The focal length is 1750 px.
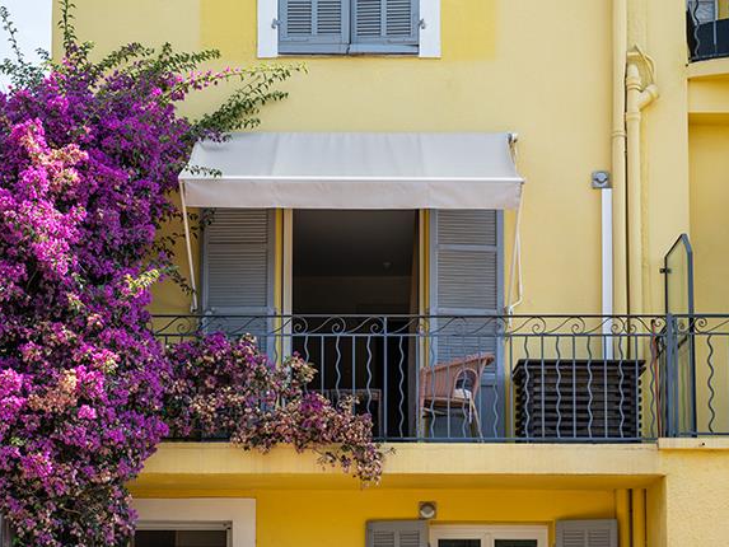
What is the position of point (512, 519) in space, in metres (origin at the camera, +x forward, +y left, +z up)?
(14.56, -1.23, -2.05)

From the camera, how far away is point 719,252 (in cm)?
1497

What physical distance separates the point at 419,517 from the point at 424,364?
4.16 feet

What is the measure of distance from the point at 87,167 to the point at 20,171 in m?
0.53

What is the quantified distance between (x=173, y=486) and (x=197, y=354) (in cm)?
150

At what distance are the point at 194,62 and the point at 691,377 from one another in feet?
16.4

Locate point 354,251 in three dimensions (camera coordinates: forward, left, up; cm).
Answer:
(1895, 11, 24)

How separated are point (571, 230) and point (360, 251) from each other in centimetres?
451

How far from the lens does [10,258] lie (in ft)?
42.1

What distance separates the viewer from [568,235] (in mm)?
14801

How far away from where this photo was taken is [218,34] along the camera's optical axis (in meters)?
15.2

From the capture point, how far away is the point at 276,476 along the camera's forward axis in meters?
13.4

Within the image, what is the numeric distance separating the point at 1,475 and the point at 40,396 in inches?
24.9

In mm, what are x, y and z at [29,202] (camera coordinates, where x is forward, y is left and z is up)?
(12733, 2443, 516)

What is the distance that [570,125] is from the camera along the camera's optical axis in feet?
49.2

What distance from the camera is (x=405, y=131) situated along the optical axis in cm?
1497

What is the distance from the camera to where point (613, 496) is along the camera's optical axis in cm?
1452

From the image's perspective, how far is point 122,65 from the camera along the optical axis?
49.8 feet
